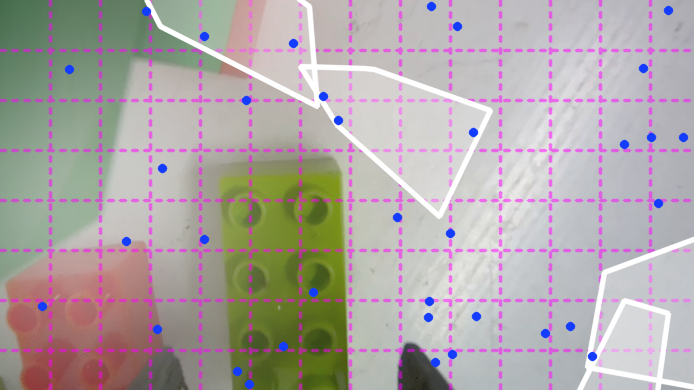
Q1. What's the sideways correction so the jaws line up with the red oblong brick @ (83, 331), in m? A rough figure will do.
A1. 0.06 left

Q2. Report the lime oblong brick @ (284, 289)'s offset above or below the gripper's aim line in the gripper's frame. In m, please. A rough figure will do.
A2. 0.01 up

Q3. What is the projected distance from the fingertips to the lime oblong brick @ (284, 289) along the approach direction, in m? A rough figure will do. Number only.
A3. 0.01

